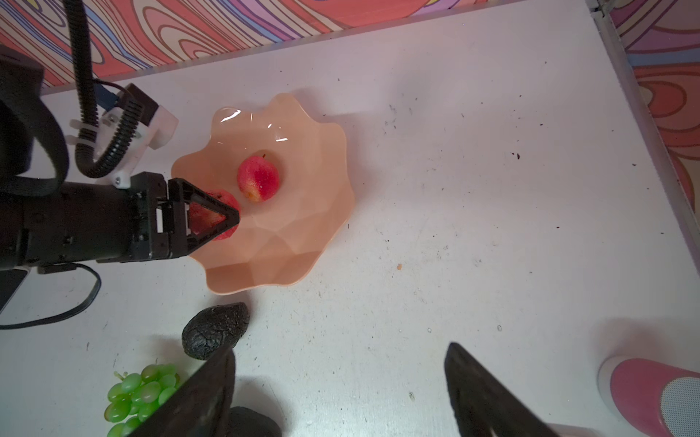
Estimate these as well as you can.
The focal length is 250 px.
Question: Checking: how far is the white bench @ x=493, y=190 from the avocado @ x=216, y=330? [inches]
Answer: 15.1

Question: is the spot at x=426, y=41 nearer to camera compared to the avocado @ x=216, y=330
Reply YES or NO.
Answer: NO

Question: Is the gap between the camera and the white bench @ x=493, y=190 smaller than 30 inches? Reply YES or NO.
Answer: YES

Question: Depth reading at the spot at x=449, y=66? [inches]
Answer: 15.0

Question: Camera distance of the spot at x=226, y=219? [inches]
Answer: 10.7

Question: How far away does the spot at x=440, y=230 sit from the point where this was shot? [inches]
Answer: 12.6

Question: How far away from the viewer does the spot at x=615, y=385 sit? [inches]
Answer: 9.4

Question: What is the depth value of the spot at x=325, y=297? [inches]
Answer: 12.7

